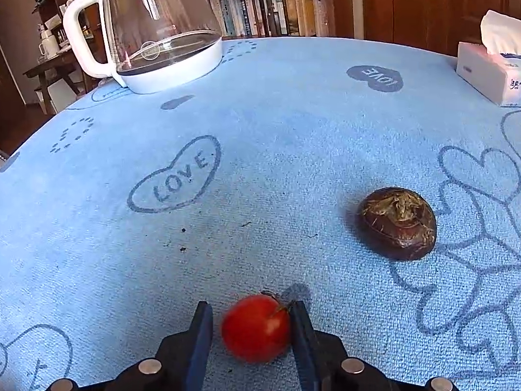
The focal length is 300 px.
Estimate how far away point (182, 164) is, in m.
0.21
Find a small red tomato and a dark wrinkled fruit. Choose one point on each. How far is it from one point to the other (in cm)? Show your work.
Small red tomato: at (255, 328), depth: about 10.9 cm
Dark wrinkled fruit: at (398, 226), depth: about 12.5 cm
Difference across the image: about 7.7 cm
Depth difference = 12.5 - 10.9 = 1.6 cm
Total distance = sqrt(difference across the image^2 + depth difference^2) = sqrt(7.7^2 + 1.6^2) = 7.9 cm
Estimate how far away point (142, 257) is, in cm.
16.5
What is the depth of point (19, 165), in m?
0.28
